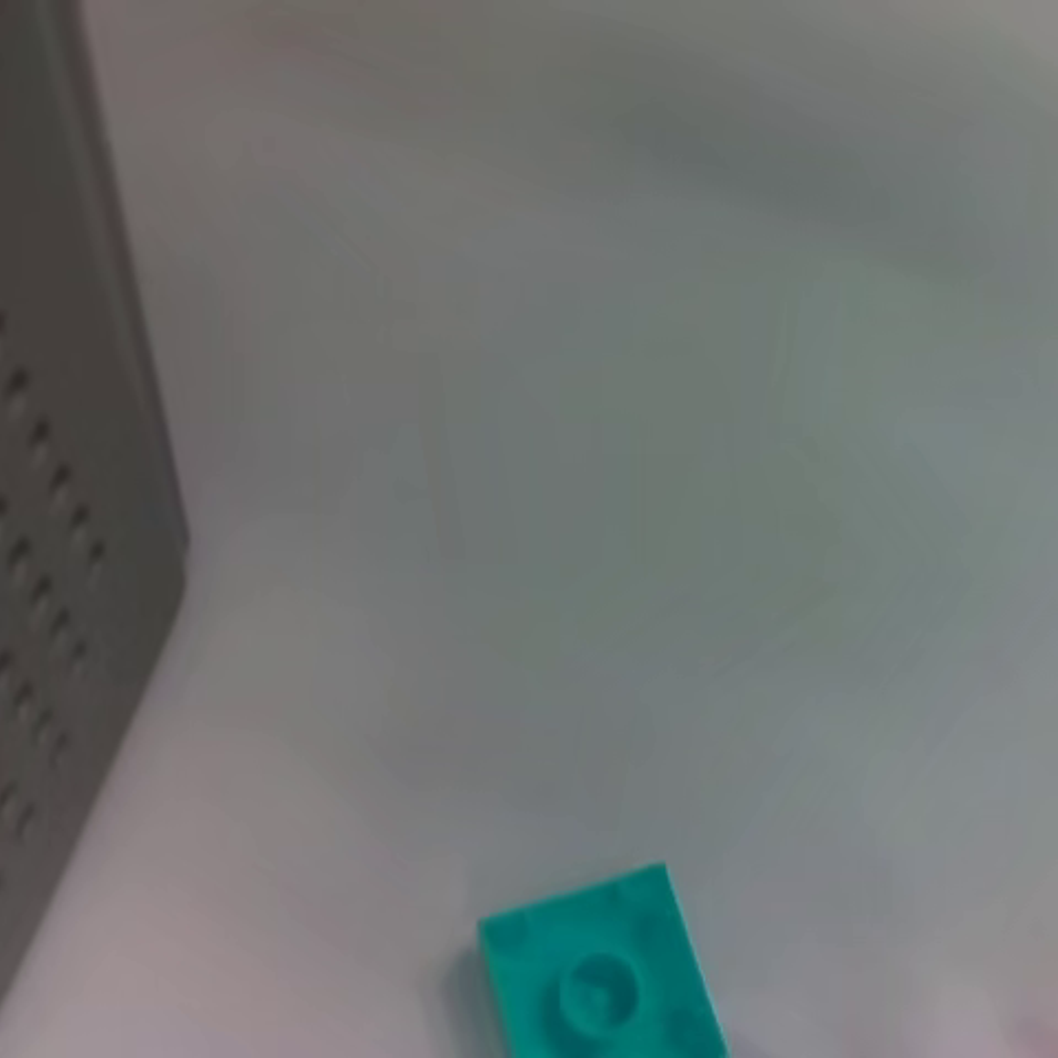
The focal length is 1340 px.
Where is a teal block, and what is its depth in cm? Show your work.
Pixel: (602, 984)
Edge pixels: (498, 1022), (697, 958)
Size in the image = sqrt((697 - 498)^2 + (1022 - 958)^2) = 209 px
Real size ≈ 3.2 cm
Depth = focal length * real size / size in the image = 1340 * 3.2 / 209 = 20.5 cm
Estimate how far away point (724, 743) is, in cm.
24.3
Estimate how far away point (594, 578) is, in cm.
25.3
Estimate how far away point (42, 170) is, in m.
0.127
